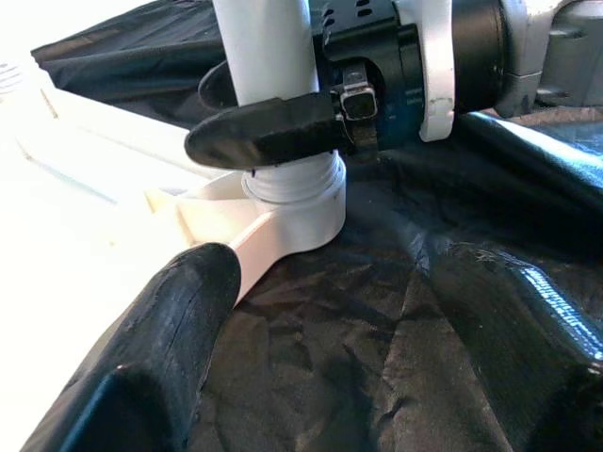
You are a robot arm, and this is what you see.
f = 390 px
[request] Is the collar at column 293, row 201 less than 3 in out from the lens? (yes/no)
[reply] No.
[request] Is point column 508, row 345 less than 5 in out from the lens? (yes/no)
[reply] Yes.
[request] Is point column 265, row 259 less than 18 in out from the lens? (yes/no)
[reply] Yes.
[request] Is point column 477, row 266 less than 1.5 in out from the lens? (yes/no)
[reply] No.
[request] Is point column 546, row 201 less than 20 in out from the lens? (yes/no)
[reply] Yes.
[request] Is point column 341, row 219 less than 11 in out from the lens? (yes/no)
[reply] Yes.
